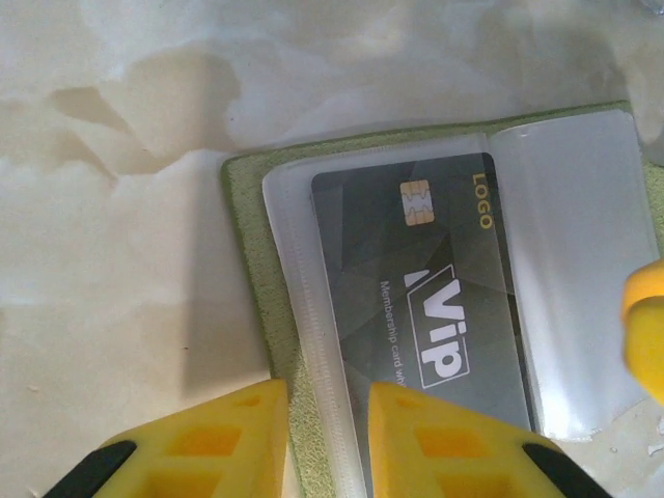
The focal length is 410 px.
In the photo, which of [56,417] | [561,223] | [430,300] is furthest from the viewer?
[561,223]

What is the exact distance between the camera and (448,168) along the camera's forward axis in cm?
10.8

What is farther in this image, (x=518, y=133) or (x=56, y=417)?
(x=518, y=133)

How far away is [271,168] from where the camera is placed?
9.8 centimetres

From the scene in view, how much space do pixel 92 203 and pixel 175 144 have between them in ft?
0.072

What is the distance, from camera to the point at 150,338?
0.089 meters

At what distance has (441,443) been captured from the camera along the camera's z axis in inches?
2.86

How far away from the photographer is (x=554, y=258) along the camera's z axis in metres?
0.124

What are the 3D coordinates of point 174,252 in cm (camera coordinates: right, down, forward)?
(-3.4, 0.0, 9.2)

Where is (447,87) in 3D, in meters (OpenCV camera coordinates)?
(0.037, -0.050, 0.123)

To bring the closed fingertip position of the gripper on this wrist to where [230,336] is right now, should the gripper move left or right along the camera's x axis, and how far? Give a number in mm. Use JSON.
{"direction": "left", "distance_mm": 23}

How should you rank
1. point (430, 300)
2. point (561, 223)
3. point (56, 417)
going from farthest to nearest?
1. point (561, 223)
2. point (430, 300)
3. point (56, 417)

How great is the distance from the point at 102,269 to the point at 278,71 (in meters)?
0.063

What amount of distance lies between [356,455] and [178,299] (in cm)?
5.7

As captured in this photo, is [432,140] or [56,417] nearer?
[56,417]

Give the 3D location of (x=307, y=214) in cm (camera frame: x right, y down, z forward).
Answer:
(-0.4, -0.9, 9.6)

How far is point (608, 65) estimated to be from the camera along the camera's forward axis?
15.4cm

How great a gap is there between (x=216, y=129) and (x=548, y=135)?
0.099 meters

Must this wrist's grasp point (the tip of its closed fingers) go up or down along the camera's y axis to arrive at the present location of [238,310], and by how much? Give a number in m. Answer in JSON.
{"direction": "up", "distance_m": 0.020}

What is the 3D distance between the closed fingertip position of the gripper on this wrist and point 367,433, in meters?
0.014

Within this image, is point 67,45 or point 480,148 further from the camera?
point 480,148

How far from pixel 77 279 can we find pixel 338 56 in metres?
0.084

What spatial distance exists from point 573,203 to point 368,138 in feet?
0.237

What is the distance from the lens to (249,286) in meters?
0.098

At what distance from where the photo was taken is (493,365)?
0.370ft

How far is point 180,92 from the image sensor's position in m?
0.093

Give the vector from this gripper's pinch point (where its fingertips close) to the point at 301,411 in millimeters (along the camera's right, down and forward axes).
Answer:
(-6, 4, 4)
